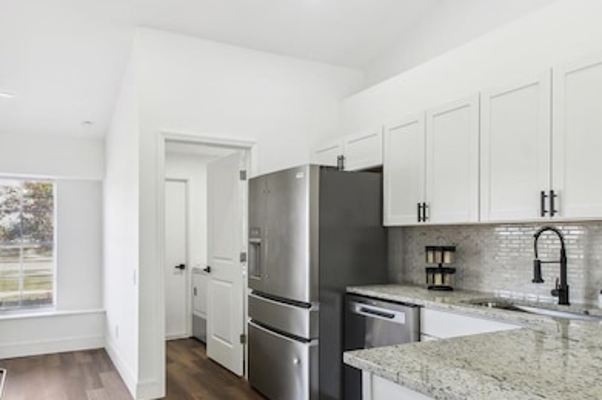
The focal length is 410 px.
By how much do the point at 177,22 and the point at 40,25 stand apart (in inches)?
39.0

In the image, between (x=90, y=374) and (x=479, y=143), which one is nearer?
(x=479, y=143)

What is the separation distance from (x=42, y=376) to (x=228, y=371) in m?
1.75

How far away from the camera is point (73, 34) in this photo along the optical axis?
306 centimetres

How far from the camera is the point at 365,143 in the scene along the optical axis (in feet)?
11.3

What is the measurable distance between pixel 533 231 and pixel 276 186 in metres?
1.66

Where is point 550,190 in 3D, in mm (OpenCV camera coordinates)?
(1278, -32, 2372)

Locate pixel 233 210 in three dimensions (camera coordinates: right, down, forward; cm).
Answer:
(-66, 11, 381)

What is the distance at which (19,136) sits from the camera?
437 cm

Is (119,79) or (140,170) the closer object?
(140,170)

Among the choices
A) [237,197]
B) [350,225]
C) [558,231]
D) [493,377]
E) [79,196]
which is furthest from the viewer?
[79,196]

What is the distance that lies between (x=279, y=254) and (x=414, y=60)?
2.09 metres

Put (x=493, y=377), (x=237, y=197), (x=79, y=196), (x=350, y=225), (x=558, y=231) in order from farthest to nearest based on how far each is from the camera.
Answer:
(x=79, y=196) > (x=237, y=197) > (x=350, y=225) > (x=558, y=231) > (x=493, y=377)

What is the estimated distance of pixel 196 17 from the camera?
320 centimetres

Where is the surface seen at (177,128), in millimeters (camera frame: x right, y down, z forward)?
(-995, -558, 3231)

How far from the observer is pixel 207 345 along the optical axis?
4223 mm

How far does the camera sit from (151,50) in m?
3.19

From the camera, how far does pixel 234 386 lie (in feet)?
10.9

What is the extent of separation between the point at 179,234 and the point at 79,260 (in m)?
1.26

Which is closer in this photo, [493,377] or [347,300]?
[493,377]

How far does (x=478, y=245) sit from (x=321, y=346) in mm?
1277

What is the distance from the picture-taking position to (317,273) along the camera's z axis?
111 inches

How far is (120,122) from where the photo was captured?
376 centimetres
